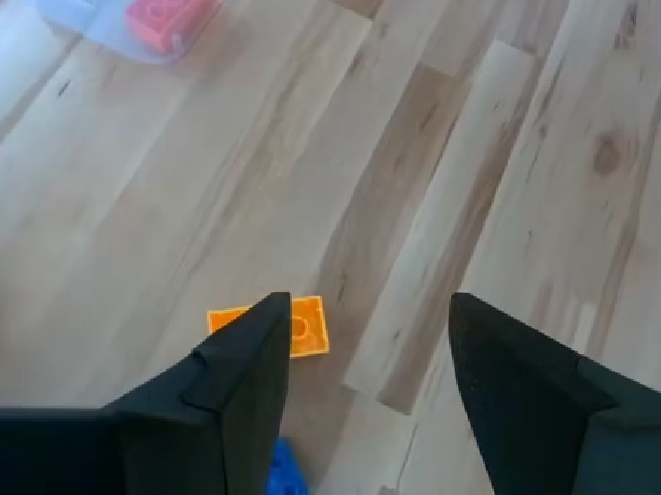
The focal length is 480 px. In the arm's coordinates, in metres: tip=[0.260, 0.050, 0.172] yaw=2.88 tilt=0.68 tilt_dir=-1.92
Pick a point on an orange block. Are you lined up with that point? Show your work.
Orange block: pixel (309, 326)
Spot straight below the gripper: (332, 366)
Error right in the picture: about -0.014 m
Error up in the picture: about 0.020 m
Picture right, in the arm's axes = (cos(yaw), sin(yaw)) = (cos(2.88), sin(2.88)) = (-0.966, 0.259)
Picture up, in the arm's axes = (-sin(yaw), cos(yaw)) = (-0.259, -0.966)
Move = error right * picture right + error up * picture up = -0.014 * (-0.966, 0.259) + 0.020 * (-0.259, -0.966) = (0.008, -0.023) m
Goal = tip + move = (0.260, 0.050) + (0.008, -0.023) = (0.268, 0.027) m
Distance to move = sqrt(0.008^2 + (-0.023)^2) = 0.024 m
Lined up (within 0.02 m)? 0.024 >= 0.02, so no
